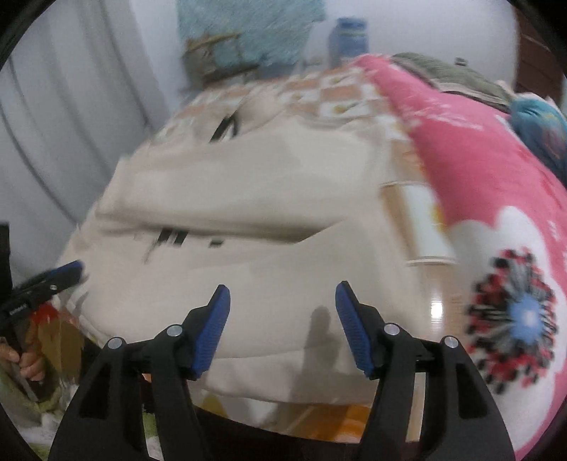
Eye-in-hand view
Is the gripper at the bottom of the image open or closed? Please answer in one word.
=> Open
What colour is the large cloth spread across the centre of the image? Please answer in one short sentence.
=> The cloth is off-white.
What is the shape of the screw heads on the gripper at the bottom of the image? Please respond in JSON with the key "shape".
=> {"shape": "round"}
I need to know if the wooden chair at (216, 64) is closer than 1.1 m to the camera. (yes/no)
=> No.
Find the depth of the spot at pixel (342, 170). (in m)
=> Approx. 0.211 m.
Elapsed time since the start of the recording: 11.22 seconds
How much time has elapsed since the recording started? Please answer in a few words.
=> 11.22 seconds
